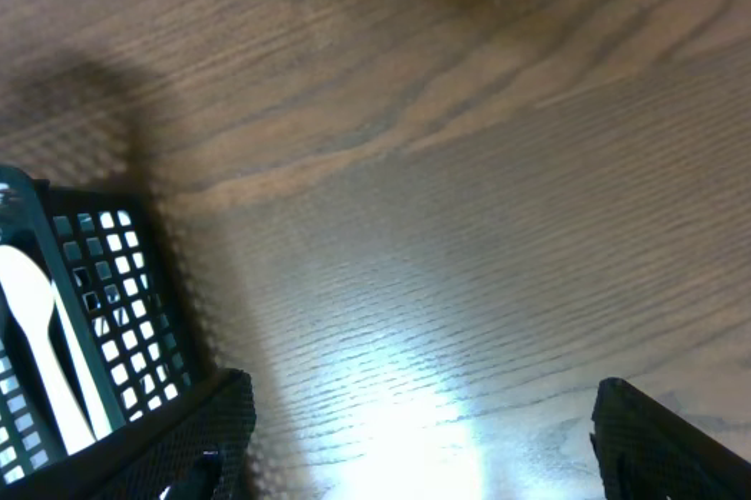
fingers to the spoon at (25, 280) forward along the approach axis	16.3 cm
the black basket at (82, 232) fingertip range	20.3 cm
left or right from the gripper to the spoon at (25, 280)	left
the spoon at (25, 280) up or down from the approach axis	down
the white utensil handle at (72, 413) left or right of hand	left
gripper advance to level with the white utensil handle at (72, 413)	13.9 cm
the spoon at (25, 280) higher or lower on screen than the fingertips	higher
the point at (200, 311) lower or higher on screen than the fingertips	higher
